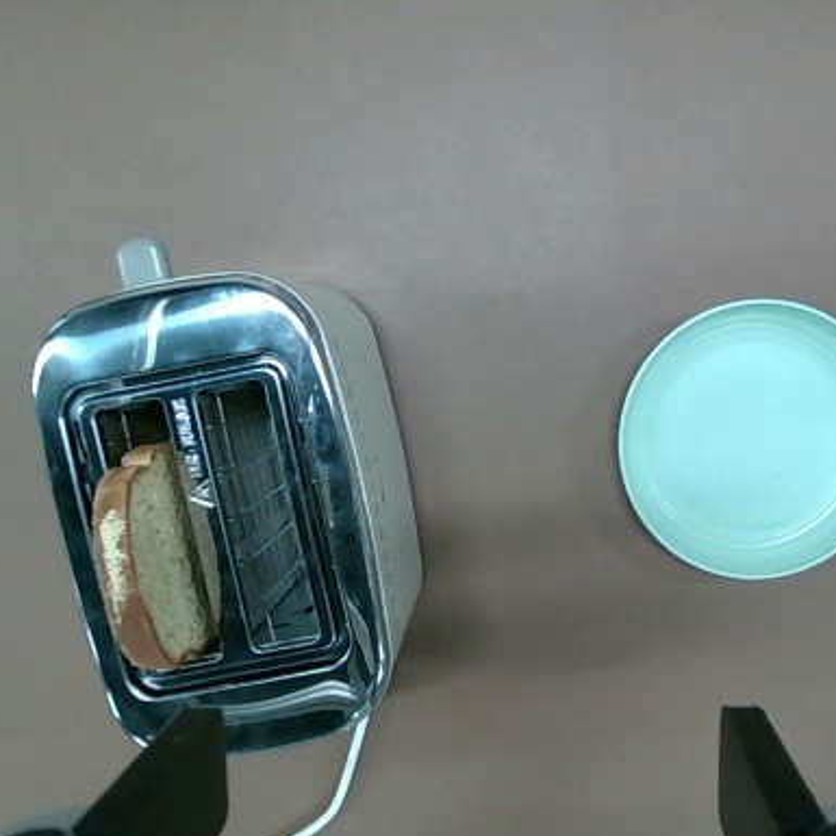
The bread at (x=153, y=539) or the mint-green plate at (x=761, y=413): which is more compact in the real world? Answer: bread
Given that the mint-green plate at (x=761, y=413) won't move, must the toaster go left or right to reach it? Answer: right
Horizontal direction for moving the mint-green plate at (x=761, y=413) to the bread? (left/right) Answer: left
